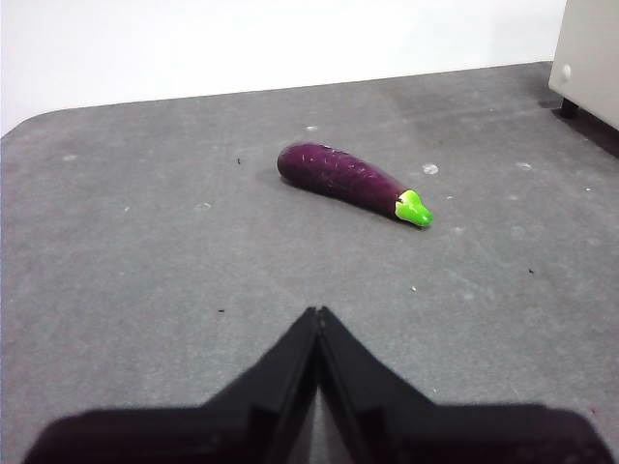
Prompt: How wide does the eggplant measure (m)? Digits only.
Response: 0.039

